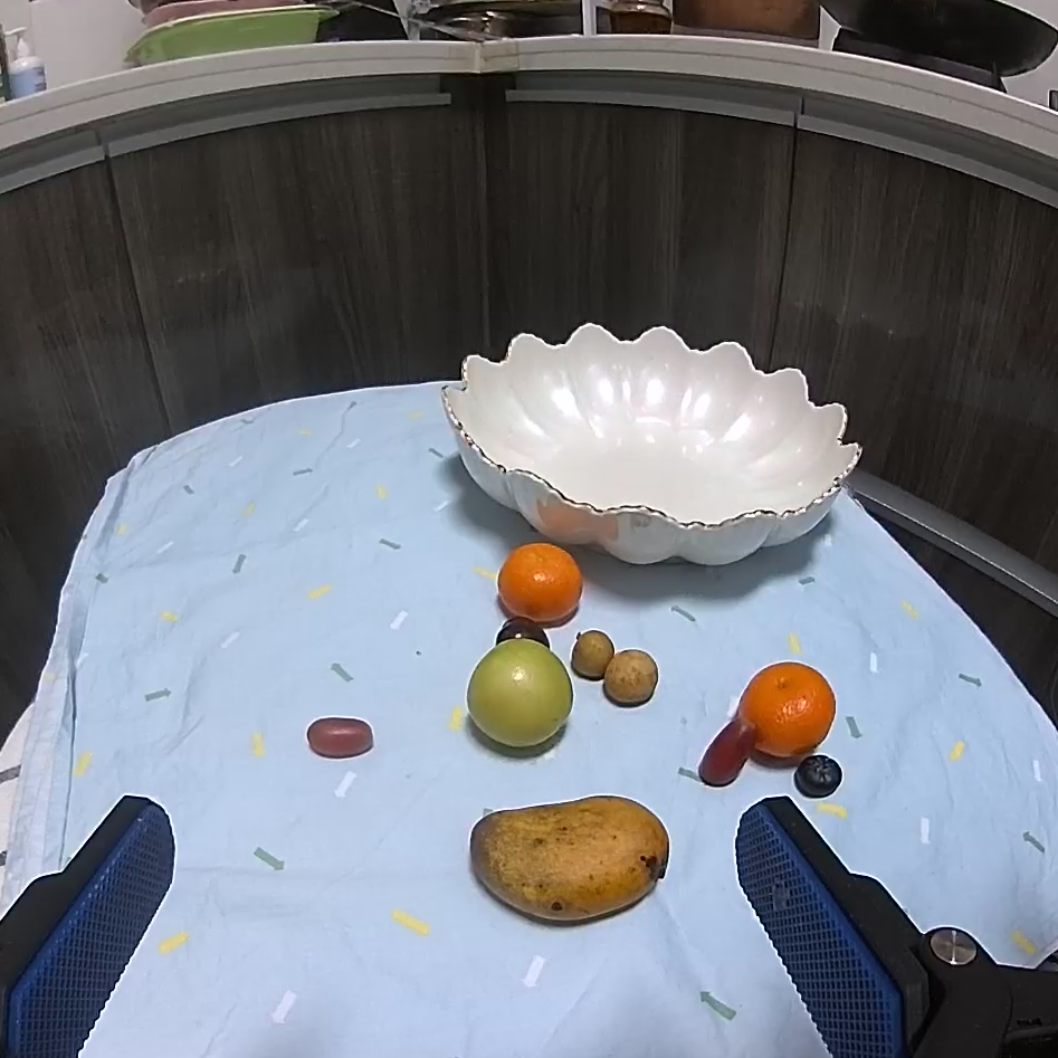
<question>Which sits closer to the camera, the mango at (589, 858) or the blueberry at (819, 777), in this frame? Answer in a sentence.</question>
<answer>Of the mango at (589, 858) and the blueberry at (819, 777), the shallower in depth is the mango.</answer>
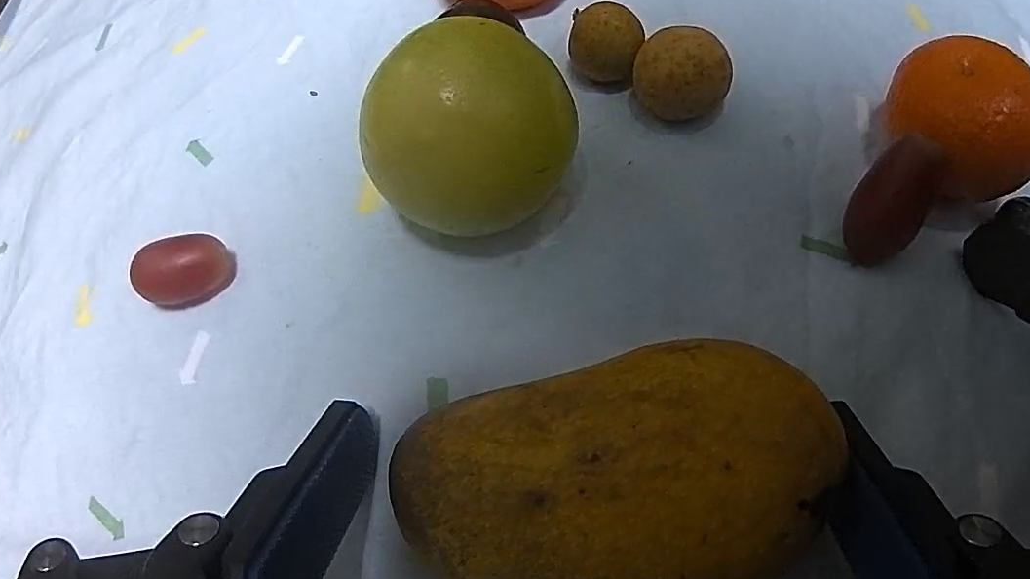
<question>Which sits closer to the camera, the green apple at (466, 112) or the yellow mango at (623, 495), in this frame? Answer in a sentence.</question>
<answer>Of the green apple at (466, 112) and the yellow mango at (623, 495), the shallower in depth is the yellow mango.</answer>
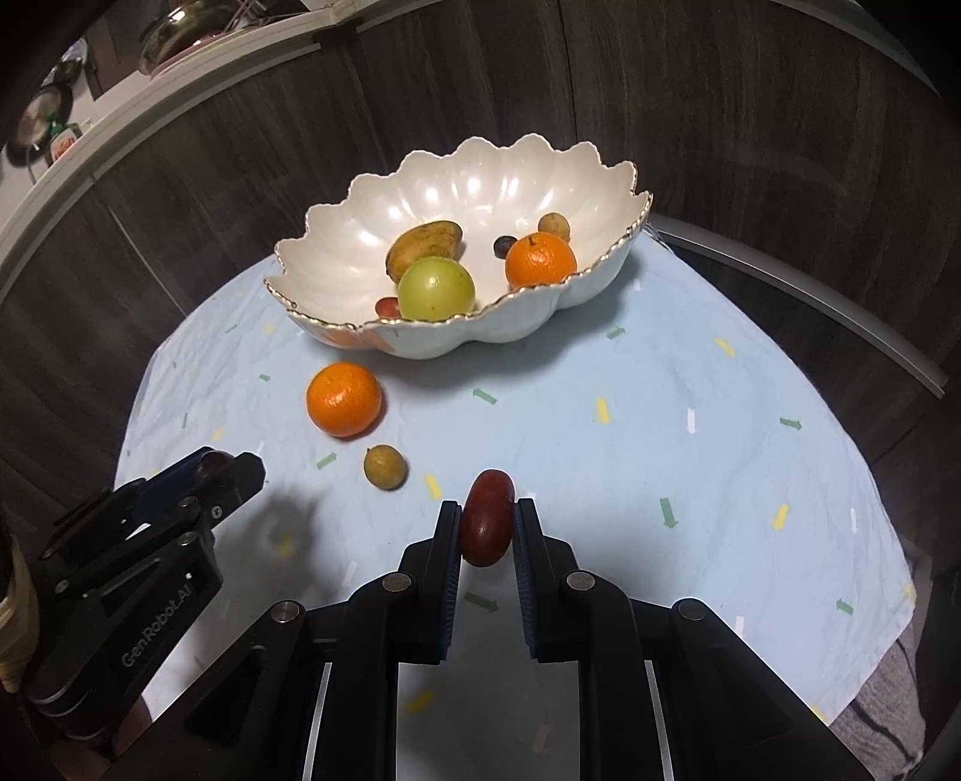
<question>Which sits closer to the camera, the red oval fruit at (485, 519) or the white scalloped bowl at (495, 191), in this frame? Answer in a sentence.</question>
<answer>Of the red oval fruit at (485, 519) and the white scalloped bowl at (495, 191), the shallower in depth is the red oval fruit.</answer>
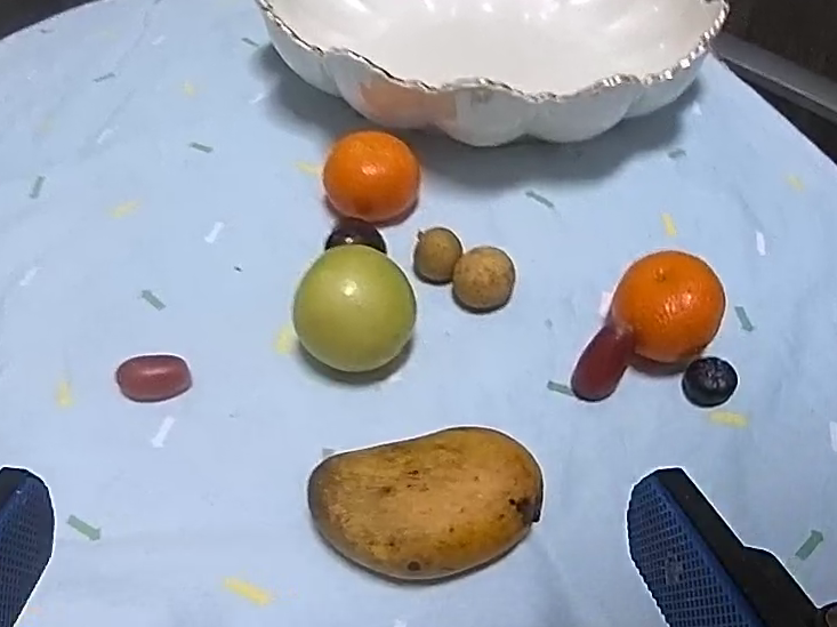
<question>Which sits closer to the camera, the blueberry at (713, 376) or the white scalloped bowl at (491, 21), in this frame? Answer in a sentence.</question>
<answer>Of the blueberry at (713, 376) and the white scalloped bowl at (491, 21), the shallower in depth is the blueberry.</answer>
